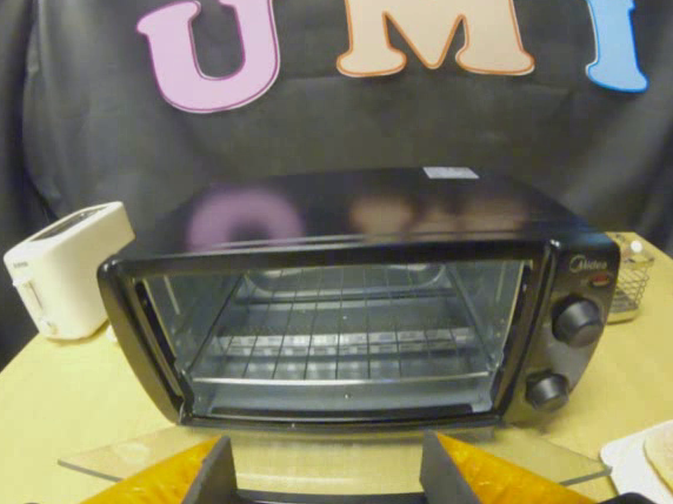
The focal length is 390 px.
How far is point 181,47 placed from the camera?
582mm

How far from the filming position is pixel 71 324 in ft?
1.428

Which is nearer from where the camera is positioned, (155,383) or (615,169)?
(155,383)

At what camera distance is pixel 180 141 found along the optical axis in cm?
67.2

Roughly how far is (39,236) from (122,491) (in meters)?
0.547

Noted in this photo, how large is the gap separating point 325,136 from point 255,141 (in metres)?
0.126

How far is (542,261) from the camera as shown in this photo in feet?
0.655

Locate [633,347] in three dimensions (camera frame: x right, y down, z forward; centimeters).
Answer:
(35.9, 11.8, 34.9)

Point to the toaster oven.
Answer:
(360, 296)

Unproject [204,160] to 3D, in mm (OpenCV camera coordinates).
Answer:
(-249, -206, 688)

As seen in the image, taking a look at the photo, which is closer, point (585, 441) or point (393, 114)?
point (585, 441)

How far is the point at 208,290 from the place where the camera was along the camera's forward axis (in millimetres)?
339

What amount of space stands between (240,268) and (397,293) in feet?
0.775

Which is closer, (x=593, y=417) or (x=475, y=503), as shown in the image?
(x=475, y=503)

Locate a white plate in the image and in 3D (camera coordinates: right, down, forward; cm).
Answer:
(631,472), at (24.5, 19.5, 19.1)

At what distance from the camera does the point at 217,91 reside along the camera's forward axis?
24.50 inches

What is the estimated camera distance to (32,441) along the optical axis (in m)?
0.275

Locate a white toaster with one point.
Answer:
[66, 270]

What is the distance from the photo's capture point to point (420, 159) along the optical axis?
65.6 centimetres

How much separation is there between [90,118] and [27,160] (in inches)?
8.91
